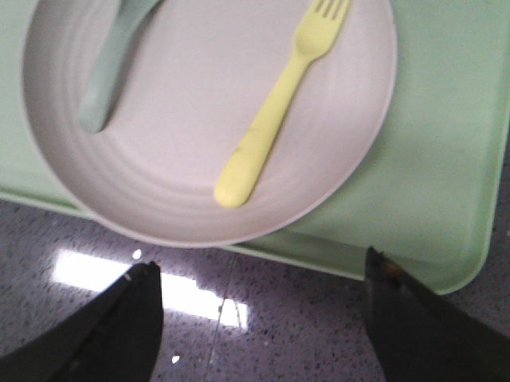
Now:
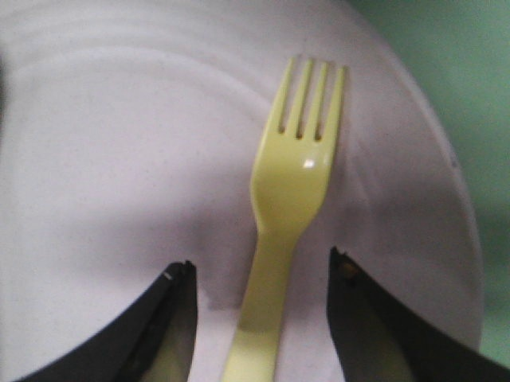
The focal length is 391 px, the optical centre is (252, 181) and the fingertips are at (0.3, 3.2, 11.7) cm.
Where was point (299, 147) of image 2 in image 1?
[324, 18]
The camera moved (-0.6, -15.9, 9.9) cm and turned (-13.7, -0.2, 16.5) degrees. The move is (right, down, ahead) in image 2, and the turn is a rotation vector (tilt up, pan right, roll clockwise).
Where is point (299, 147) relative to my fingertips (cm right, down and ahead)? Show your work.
Same point in image 1: (324, 18)
Lens distortion: small
Corrected for the turn = (324, 18) rotated by (13.7, 0.2, -16.5) degrees = (265, -123)
Disparity in y = -123 - 147 = -270 px
Pixels from centre = -123 - 181 = -304 px
Depth = (focal length * move down - pixels from centre * move ahead) / disparity = (391 * (-15.9) - (-304) * 9.9) / (-270) = (-6216.9 - (-3009.6)) / (-270) = -3207.3 / (-270) = 11.9 cm
Right of the camera = (x - centre x) * depth / focal length = (299 - 252) * 11.9 / 391 = 1.4 cm
Down from the camera = (y - centre y) * depth / focal length = (147 - 181) * 11.9 / 391 = -1.0 cm
From the fingertips = (right, down, depth) - fingertips = (1.4, -1.0, 11.9) - (0.3, 3.2, 11.7) = (1.1, -4.2, 0.2) cm
Would the fingertips close on that exact spot? no
